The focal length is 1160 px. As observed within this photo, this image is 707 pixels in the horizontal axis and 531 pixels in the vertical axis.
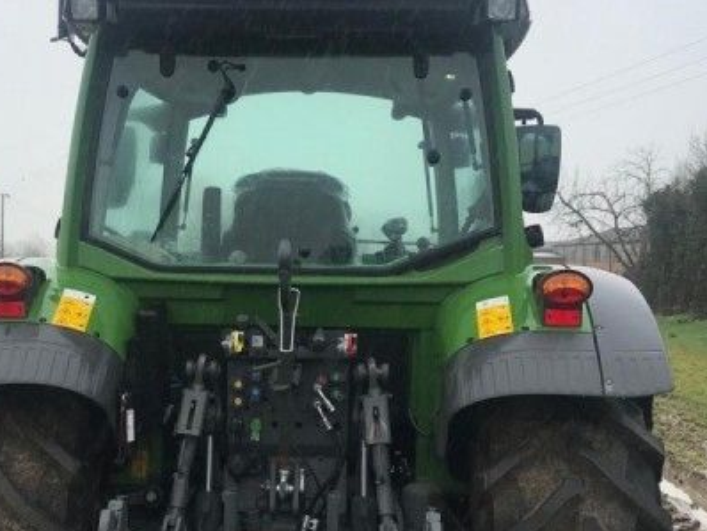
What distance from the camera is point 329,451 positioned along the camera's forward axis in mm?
3433

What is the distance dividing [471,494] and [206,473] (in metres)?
0.79

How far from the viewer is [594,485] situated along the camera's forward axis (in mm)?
3078

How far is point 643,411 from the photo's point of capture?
12.8ft

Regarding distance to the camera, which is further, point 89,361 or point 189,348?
point 189,348

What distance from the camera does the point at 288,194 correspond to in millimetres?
3800

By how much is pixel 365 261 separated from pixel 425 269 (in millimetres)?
194

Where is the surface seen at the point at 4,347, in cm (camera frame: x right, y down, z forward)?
(-96, 22, 313)

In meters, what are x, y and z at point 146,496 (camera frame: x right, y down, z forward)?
(-0.66, 0.74, 3.66)

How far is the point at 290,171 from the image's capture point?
3.83 metres

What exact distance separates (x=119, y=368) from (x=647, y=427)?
1.73 metres

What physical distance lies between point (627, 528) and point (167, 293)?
5.06 ft

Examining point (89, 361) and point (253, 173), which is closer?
point (89, 361)

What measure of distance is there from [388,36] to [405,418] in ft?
4.00

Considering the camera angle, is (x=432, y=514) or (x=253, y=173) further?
(x=253, y=173)

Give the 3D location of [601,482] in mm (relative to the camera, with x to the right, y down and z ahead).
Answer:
(654, 573, 3078)

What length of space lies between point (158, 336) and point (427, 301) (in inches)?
33.4

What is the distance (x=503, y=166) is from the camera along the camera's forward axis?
3.72m

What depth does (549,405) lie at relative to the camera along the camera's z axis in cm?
319

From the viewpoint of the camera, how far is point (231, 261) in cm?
370

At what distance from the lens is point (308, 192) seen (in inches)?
150
